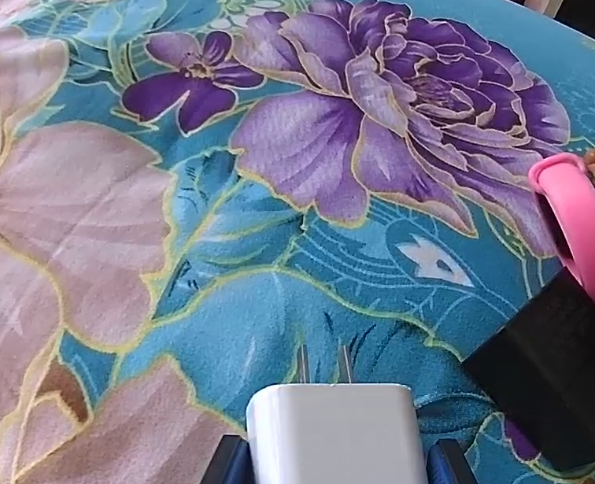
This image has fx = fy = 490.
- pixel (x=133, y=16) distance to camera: 0.256m
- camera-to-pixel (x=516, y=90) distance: 0.257m
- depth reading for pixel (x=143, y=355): 0.135m
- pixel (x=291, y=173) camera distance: 0.189m
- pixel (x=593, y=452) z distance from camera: 0.109m
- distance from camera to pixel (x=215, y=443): 0.121m
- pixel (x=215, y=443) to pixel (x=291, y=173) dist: 0.107m
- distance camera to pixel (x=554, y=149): 0.227m
